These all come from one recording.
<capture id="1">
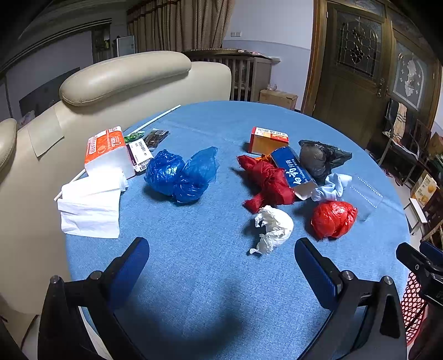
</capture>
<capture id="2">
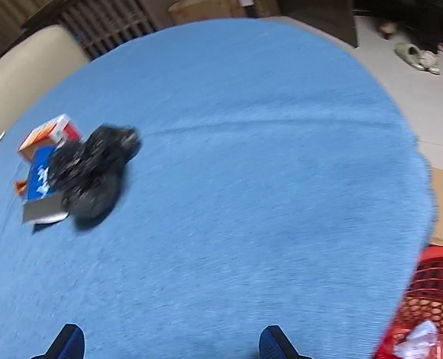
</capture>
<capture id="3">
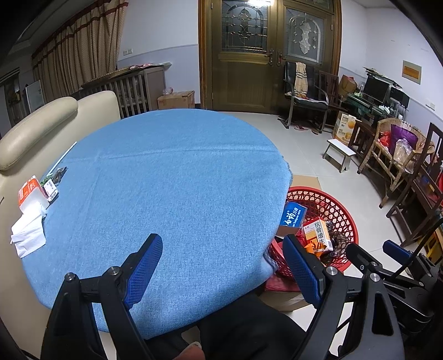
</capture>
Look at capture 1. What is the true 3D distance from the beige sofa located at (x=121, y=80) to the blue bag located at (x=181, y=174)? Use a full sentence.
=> The Euclidean distance from the beige sofa located at (x=121, y=80) to the blue bag located at (x=181, y=174) measures 15.9 inches.
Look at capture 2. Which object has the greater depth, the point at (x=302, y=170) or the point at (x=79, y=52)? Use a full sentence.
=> Of the two, the point at (x=302, y=170) and the point at (x=79, y=52), the farther is the point at (x=79, y=52).
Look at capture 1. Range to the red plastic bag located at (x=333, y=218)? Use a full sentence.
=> The range from the camera to the red plastic bag located at (x=333, y=218) is 7.7 inches.
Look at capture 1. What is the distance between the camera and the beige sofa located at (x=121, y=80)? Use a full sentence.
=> Measured from the camera, the beige sofa located at (x=121, y=80) is 14.3 inches away.
